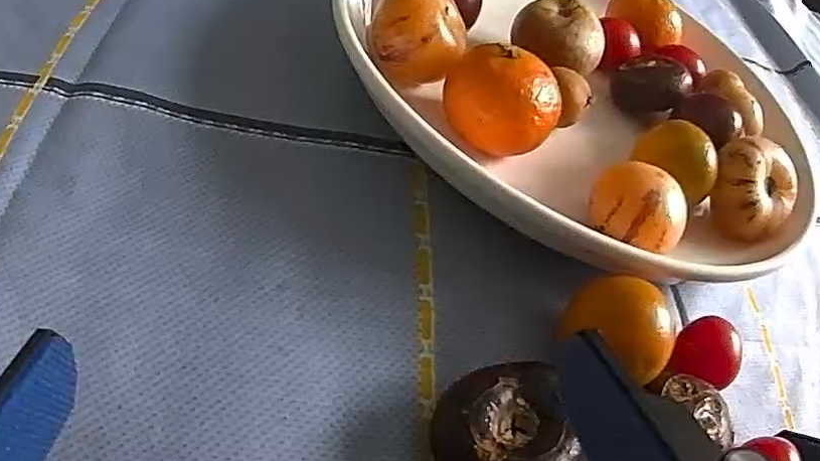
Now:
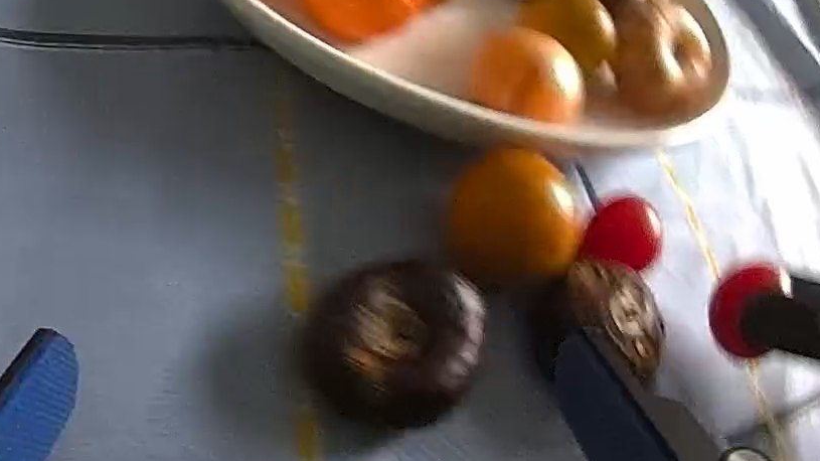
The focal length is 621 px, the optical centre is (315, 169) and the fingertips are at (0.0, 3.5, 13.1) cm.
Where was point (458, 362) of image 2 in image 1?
[564, 455]
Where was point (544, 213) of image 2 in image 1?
[646, 332]
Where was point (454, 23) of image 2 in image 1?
[577, 145]
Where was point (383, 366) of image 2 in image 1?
[501, 454]
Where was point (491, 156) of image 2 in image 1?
[602, 276]
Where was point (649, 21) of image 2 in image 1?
[748, 158]
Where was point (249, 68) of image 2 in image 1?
[394, 171]
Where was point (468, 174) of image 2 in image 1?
[581, 291]
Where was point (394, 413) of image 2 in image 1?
out of view
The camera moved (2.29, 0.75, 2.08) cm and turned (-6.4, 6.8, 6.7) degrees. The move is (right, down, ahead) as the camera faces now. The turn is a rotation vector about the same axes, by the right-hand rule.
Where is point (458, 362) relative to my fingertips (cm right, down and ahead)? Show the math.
In image 1: (564, 455)
Lens distortion: too large to triangulate
Estimated depth: about 14.0 cm
Right of the camera: about 3.4 cm
Down from the camera: about 4.6 cm
Offset = (right, down, depth) - fingertips = (3.4, 4.6, 14.0) - (0.0, 3.5, 13.1) = (3.4, 1.1, 0.9) cm
Between the fingers? maybe
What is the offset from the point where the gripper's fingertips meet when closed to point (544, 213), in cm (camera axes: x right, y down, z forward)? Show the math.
In image 1: (646, 332)
Lens distortion: too large to triangulate
Estimated depth: about 15.5 cm
Right of the camera: about 6.0 cm
Down from the camera: about 1.2 cm
Offset = (right, down, depth) - fingertips = (6.0, 1.2, 15.5) - (0.0, 3.5, 13.1) = (6.0, -2.3, 2.4) cm
Between the fingers? no
